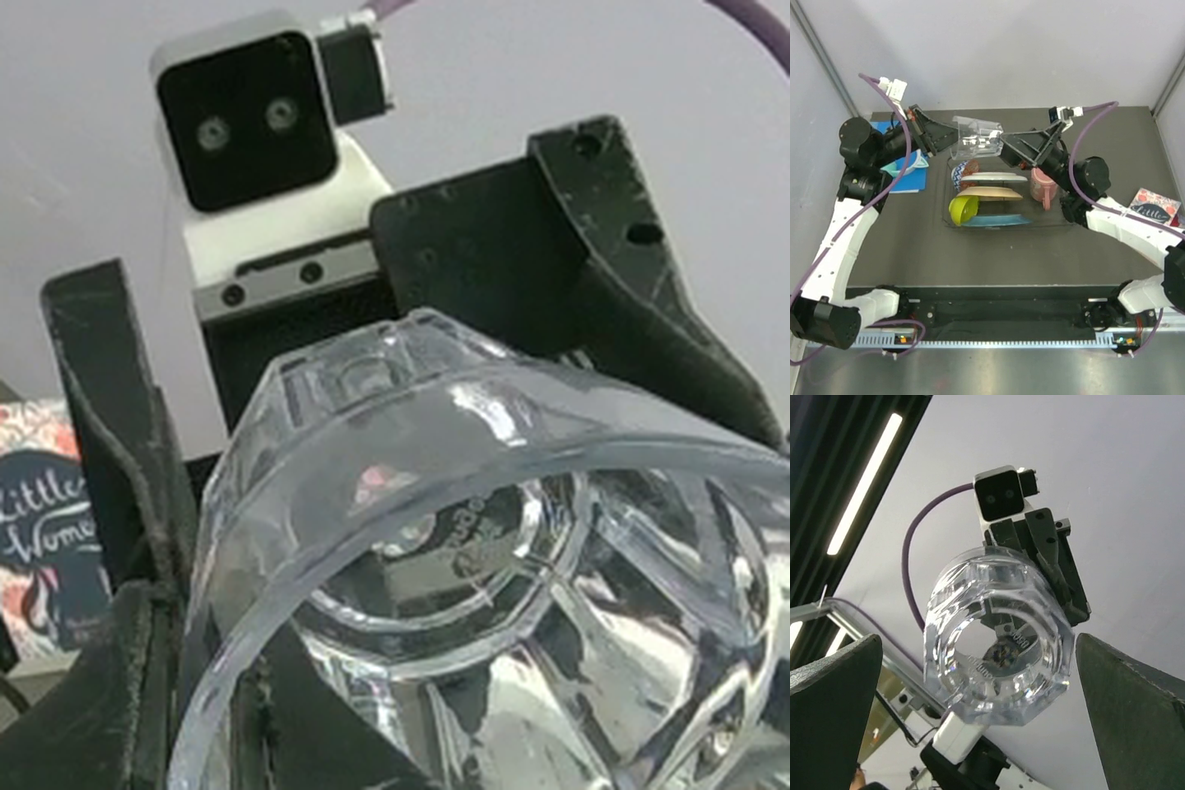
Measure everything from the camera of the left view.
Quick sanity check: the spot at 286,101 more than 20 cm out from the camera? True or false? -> True.
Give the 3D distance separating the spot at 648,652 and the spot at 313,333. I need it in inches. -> 6.0 in.
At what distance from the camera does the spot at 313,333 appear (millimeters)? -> 302 mm.
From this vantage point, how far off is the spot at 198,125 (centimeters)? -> 29.9 cm.
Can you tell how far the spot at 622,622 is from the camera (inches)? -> 6.8 in.
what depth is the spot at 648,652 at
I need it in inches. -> 6.7 in.
